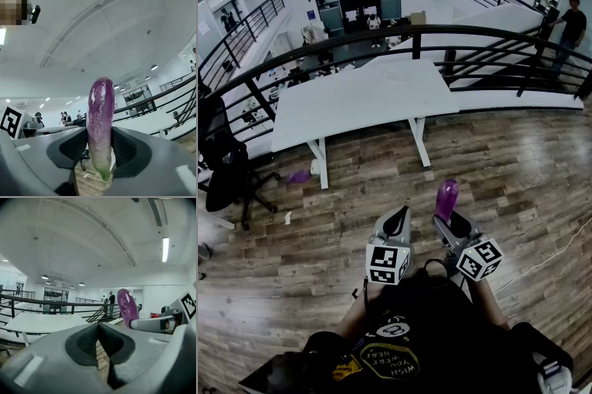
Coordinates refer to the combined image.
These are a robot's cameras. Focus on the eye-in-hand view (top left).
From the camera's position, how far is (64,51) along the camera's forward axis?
223.1 cm

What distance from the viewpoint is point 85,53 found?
8.919 ft

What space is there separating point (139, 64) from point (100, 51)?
4062 mm

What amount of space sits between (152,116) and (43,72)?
3.974 meters

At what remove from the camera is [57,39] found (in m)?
1.511

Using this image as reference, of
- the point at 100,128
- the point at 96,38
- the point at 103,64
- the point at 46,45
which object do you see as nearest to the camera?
the point at 100,128

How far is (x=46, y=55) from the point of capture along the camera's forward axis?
6.119ft

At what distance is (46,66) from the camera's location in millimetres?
2430

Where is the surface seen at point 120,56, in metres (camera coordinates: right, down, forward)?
(1.392, -2.541, 3.664)

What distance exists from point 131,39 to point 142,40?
31.11 inches

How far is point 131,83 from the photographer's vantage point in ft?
22.290

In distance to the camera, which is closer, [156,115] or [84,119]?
[156,115]

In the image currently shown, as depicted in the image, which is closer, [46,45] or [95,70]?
[46,45]

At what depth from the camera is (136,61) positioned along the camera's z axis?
4499 millimetres

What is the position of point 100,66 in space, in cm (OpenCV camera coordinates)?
(12.0, -199.2, 408.4)

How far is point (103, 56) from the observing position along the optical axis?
325.3cm

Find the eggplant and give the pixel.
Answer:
(100, 120)

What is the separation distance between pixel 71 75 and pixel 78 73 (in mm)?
417
